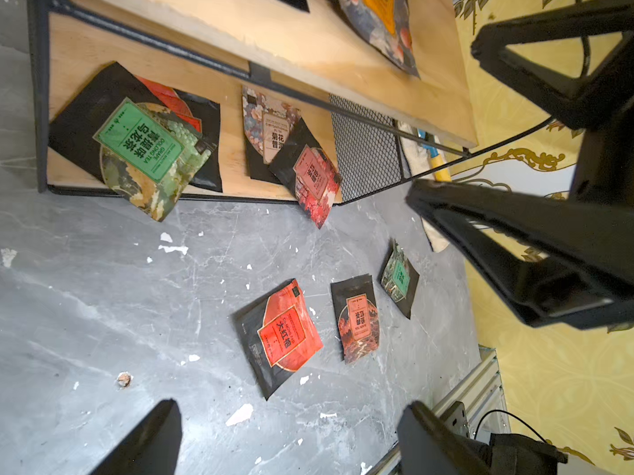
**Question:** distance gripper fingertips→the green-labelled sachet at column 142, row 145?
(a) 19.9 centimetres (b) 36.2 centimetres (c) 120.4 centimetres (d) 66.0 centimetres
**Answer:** (a) 19.9 centimetres

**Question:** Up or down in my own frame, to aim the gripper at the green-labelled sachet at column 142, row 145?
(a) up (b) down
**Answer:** (a) up

